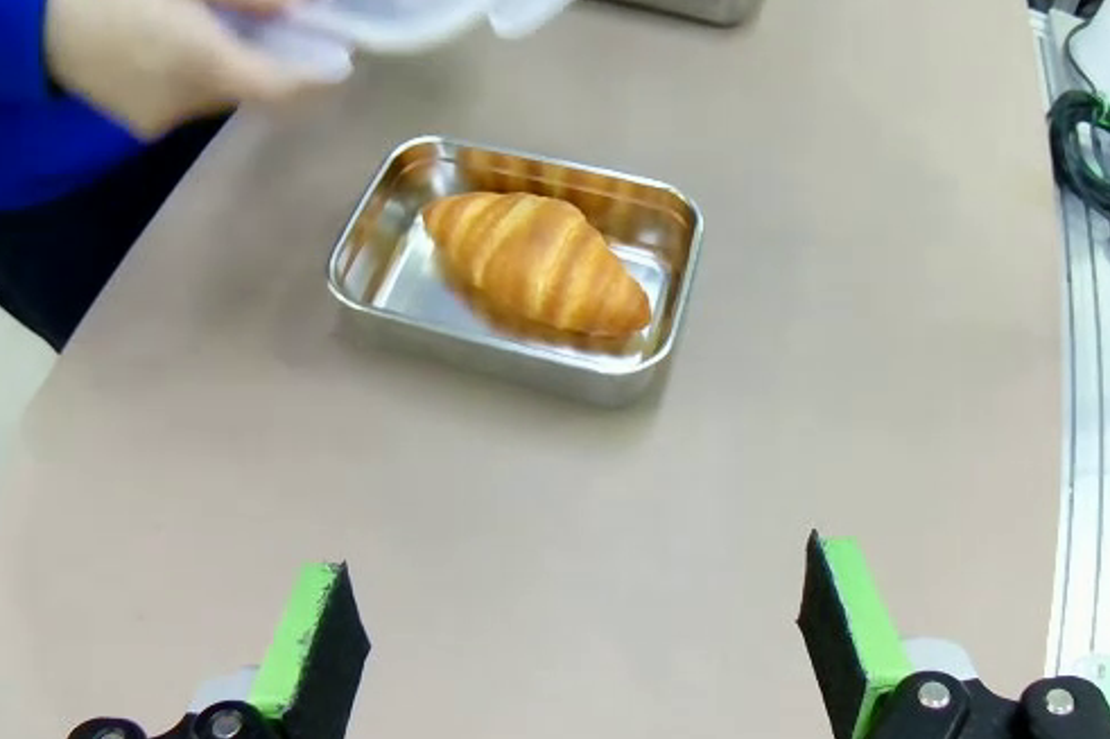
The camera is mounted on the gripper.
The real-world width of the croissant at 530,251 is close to 7.0 centimeters.
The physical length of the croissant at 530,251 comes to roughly 13.0 centimeters.
